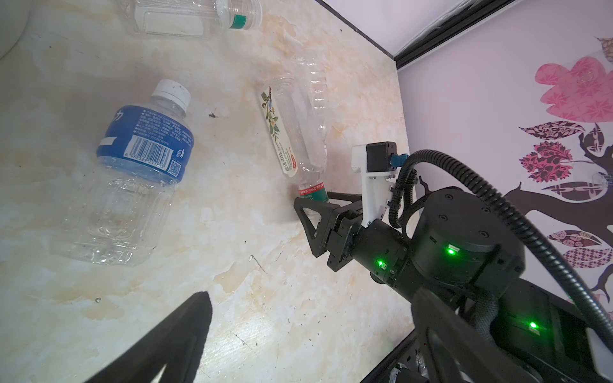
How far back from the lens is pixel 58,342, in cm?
Its depth is about 17.0 cm.
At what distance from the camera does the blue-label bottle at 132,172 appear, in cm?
19.1 cm or so.
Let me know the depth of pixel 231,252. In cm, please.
About 26.6 cm from the camera.
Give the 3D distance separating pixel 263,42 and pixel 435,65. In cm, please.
Estimated: 57.3 cm.
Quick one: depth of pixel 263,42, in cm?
35.0 cm.
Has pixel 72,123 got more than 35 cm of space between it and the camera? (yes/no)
no
